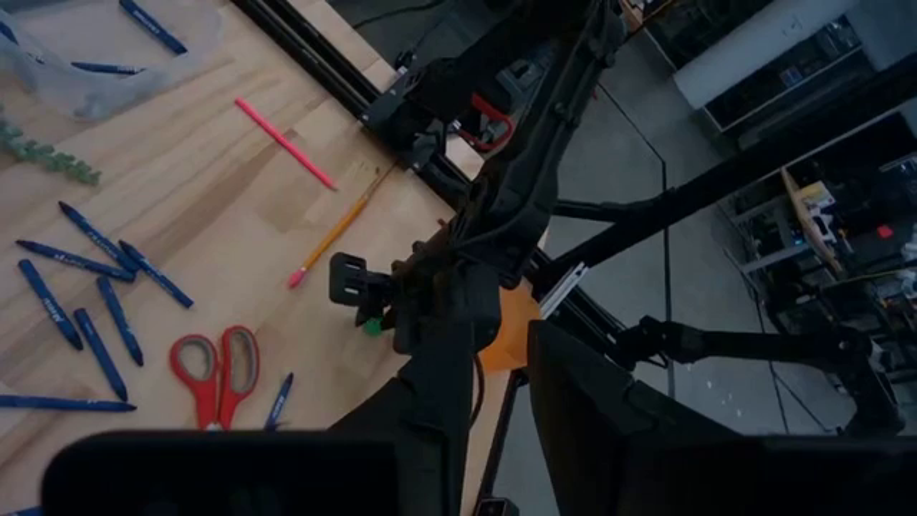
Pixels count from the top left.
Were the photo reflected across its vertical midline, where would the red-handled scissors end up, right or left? right
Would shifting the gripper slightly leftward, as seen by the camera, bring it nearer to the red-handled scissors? yes
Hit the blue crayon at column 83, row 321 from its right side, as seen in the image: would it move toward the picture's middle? no
